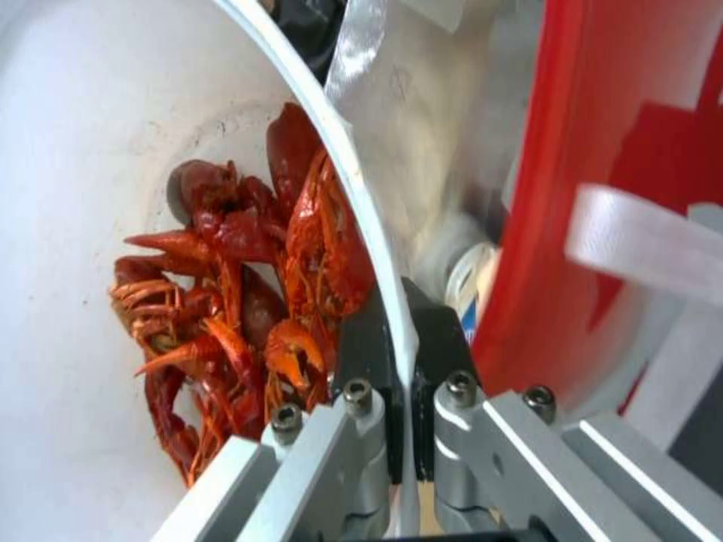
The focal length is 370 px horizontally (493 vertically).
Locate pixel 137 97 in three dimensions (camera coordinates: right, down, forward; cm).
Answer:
(-10.4, -6.0, 16.8)

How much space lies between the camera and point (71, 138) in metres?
0.170

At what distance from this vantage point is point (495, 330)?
0.185m

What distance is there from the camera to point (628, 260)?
0.171 meters

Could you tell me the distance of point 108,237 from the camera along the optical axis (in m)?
0.190

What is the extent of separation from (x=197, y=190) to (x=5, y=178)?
8.7 cm

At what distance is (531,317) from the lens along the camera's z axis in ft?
0.625

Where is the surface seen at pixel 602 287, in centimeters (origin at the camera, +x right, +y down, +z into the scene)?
(12.9, 0.7, 19.6)

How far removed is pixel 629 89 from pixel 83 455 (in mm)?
309

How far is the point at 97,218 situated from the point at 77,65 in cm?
5.6

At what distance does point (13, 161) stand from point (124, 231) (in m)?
0.048

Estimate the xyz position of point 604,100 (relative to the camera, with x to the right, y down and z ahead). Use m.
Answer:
(0.115, -0.061, 0.173)

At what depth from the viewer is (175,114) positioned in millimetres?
174

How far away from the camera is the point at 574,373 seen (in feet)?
0.716

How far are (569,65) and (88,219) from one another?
0.781 feet

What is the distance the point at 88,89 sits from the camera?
0.163 m

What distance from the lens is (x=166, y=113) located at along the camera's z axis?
0.173 meters

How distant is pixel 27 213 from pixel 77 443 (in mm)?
90
